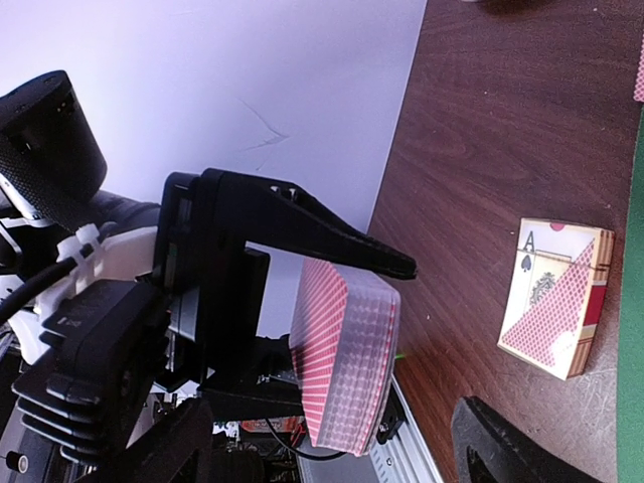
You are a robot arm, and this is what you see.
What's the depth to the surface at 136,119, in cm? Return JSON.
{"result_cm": 42.7}
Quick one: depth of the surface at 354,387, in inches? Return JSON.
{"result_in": 3.9}
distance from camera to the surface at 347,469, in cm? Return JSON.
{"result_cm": 46.8}
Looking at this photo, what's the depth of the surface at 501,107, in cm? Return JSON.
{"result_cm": 25.2}
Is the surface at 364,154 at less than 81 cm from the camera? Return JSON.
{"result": true}
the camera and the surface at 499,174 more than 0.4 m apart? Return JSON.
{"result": false}
